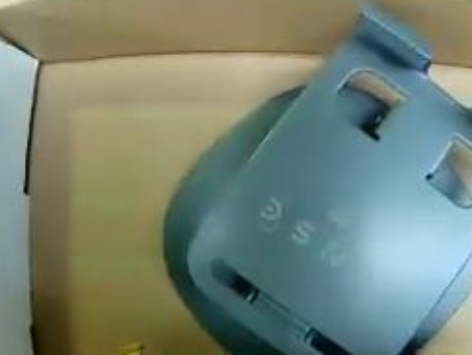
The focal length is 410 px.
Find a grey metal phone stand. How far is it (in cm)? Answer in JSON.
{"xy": [326, 229], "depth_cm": 9.2}
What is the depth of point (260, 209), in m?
0.09
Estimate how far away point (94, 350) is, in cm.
11.2
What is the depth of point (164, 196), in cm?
11.1
